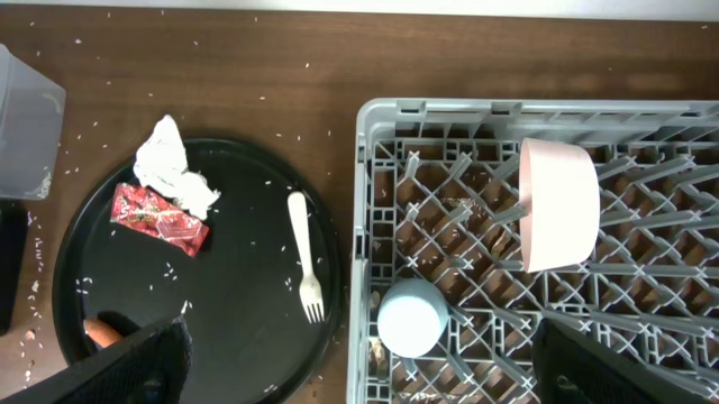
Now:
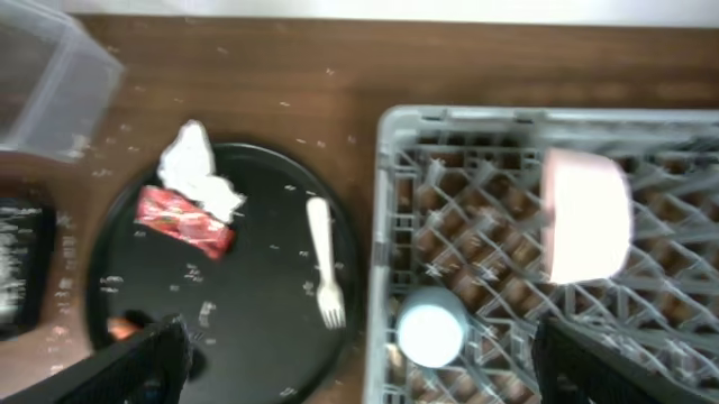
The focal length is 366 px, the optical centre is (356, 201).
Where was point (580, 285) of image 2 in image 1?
[554, 272]
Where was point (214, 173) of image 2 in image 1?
[190, 169]
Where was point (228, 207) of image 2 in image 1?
[206, 203]
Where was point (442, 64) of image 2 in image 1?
[419, 56]
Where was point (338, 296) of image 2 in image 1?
[317, 290]
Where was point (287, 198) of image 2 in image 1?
[265, 193]
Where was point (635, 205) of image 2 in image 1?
[607, 194]
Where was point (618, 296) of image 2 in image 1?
[591, 282]
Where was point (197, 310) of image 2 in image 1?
[177, 309]
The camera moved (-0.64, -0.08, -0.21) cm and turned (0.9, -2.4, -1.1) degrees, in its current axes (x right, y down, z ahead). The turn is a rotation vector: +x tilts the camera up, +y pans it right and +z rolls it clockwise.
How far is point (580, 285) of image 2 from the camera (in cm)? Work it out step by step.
In image 1: (554, 272)
Lens distortion: small
With the camera's turn undone = (554, 272) rotated by (-0.9, 2.4, 1.1) degrees = (573, 284)
Disparity in x = 573 − 580 = -7 px, too small to triangulate
Depth ≈ 40.8 cm
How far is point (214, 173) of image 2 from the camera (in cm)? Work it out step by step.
In image 1: (190, 169)
Lens distortion: small
With the camera's turn undone = (190, 169) rotated by (-0.9, 2.4, 1.1) degrees = (209, 172)
Disparity in x = 209 − 214 = -5 px, too small to triangulate
Depth ≈ 49.0 cm
